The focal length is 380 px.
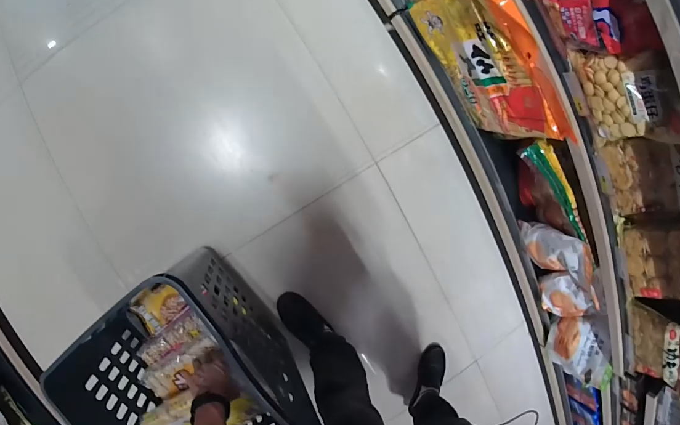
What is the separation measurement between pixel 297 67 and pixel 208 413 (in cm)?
86.4

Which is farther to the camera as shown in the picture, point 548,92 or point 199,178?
point 199,178

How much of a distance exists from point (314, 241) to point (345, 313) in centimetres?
23.6

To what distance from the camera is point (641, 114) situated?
49.0 centimetres

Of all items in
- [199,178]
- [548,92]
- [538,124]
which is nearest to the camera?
[548,92]

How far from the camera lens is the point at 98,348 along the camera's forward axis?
68.2 cm

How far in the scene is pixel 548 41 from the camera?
0.60 m

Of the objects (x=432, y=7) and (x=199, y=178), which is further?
(x=199, y=178)

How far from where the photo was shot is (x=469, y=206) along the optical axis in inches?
44.81

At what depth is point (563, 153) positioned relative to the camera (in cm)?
75.2

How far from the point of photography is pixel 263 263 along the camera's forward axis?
3.343 ft

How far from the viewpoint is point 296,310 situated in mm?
1037

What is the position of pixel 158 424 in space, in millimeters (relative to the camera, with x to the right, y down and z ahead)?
(-370, 444, 632)

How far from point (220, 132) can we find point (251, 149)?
99 mm

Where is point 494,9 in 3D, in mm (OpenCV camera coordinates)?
(303, -387, 612)

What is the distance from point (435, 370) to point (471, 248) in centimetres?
41.7

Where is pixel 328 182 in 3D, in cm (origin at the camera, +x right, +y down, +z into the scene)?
(-3.1, -8.1, 102.5)

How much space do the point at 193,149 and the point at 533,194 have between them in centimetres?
96.6

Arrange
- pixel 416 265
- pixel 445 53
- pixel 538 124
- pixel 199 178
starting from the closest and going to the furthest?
1. pixel 538 124
2. pixel 445 53
3. pixel 199 178
4. pixel 416 265

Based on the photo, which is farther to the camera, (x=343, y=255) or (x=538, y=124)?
(x=343, y=255)

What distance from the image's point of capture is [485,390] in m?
1.31

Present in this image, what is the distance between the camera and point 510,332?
126.1 centimetres

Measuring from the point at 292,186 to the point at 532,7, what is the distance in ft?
2.40
